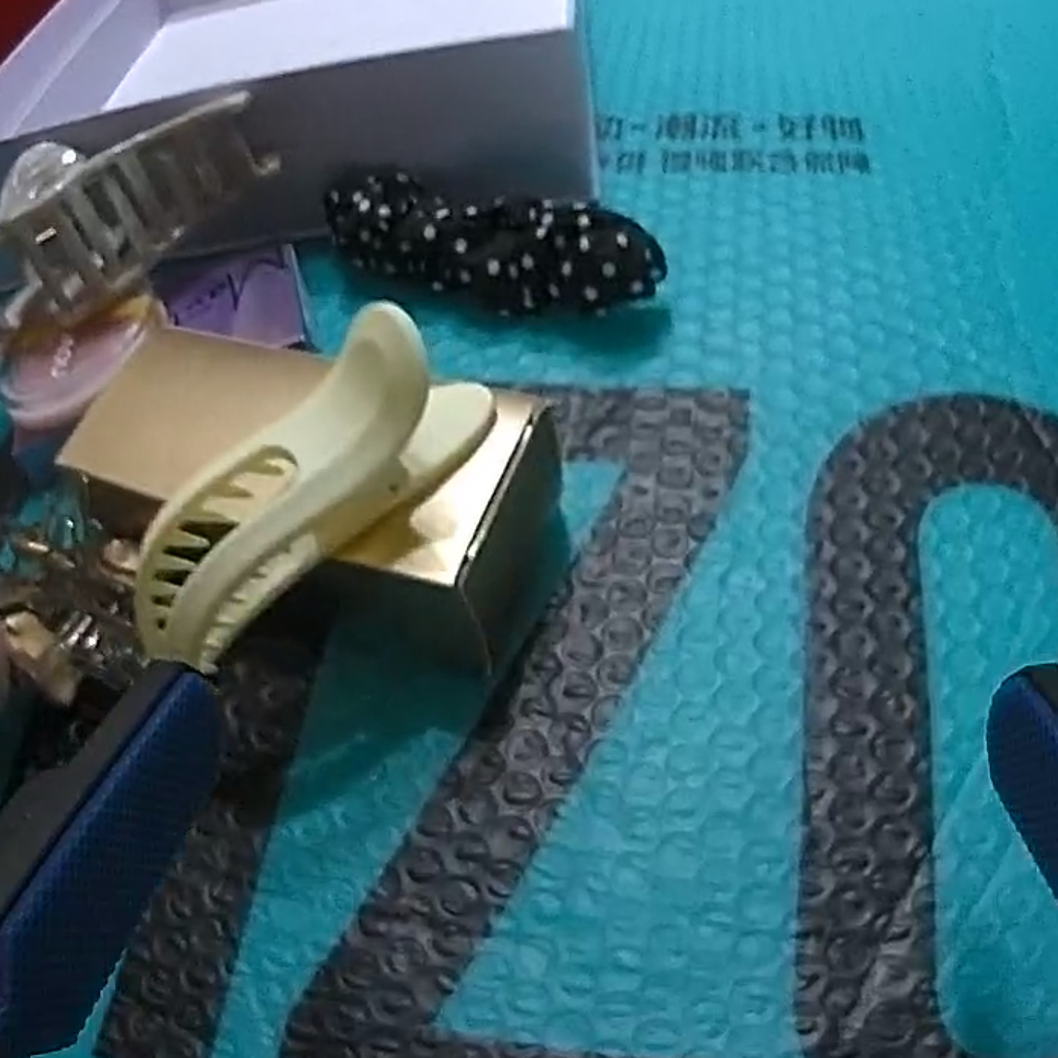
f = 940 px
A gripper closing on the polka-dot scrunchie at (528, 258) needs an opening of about 27 millimeters.
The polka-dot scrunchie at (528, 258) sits 228 millimeters from the camera.
